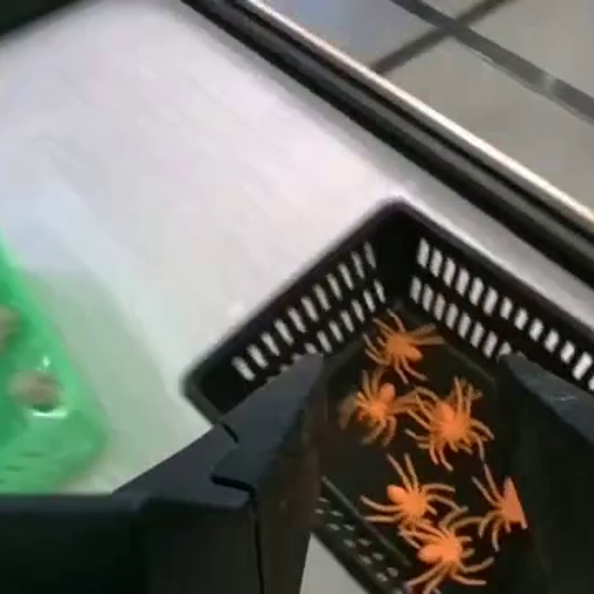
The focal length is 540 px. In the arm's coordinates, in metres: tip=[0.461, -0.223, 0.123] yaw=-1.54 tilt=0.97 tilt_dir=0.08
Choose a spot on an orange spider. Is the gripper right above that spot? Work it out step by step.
Orange spider: at (396, 353)
Where the gripper would land: (423, 517)
Offset right in the picture ~ -0.009 m
Offset up in the picture ~ 0.068 m
Picture right, in the arm's axes = (cos(yaw), sin(yaw)) = (cos(-1.54), sin(-1.54)) = (0.031, -1.000)
Picture up, in the arm's axes = (-sin(yaw), cos(yaw)) = (1.000, 0.031)
Move = offset right * picture right + offset up * picture up = -0.009 * (0.031, -1.000) + 0.068 * (1.000, 0.031) = (0.068, 0.011) m
Target = tip + move = (0.461, -0.223) + (0.068, 0.011) = (0.529, -0.212) m
Length of the move = sqrt(0.068**2 + 0.011**2) = 0.069 m
Lined up (within 0.02 m)? 0.069 >= 0.02, so no
